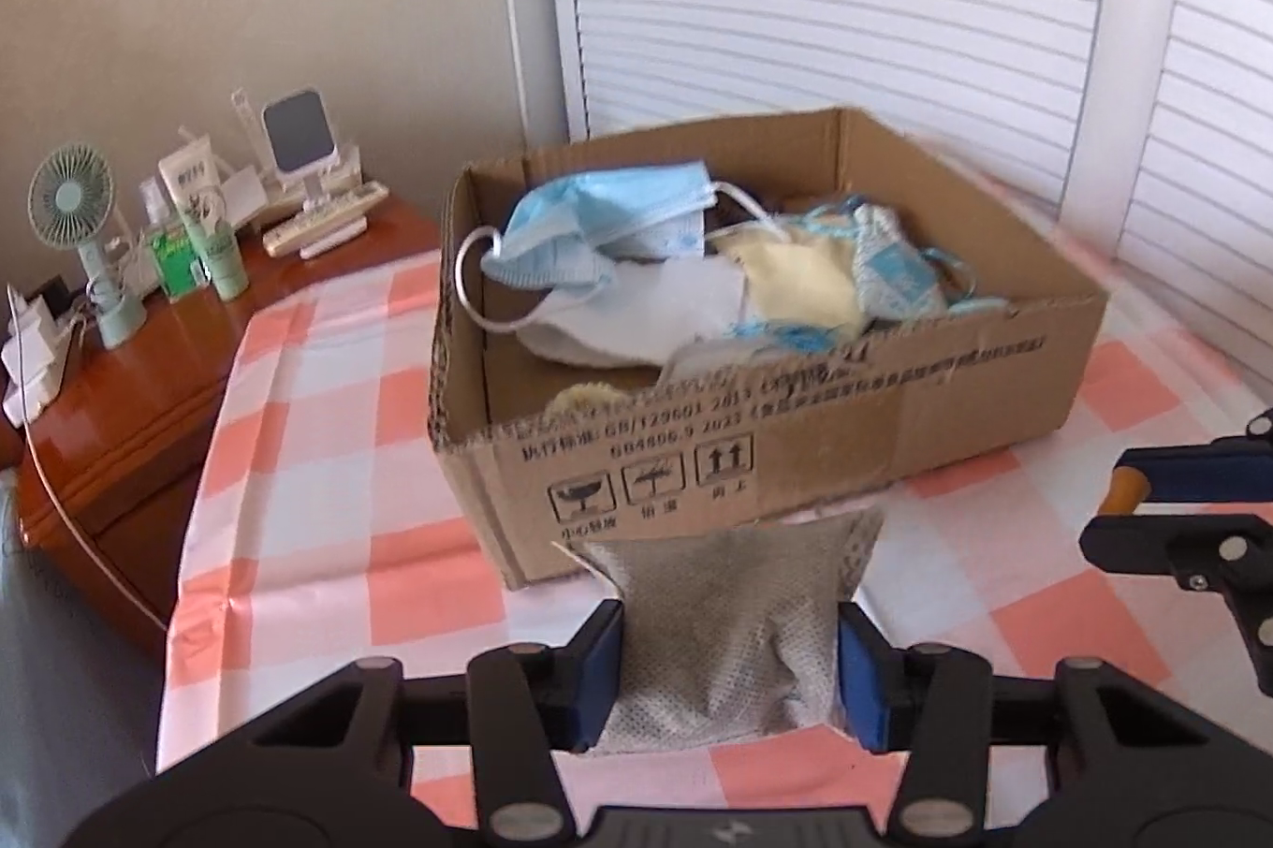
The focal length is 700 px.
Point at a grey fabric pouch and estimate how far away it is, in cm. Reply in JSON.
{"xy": [731, 628], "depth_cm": 13.5}
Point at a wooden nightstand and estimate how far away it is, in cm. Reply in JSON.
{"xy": [132, 385], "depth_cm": 43.8}
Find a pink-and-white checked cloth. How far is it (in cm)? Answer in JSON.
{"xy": [300, 422], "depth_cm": 31.3}
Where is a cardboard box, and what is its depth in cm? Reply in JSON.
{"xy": [928, 422], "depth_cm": 25.2}
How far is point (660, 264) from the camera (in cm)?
36.4
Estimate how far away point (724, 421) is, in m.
0.218
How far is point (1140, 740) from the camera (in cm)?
7.3
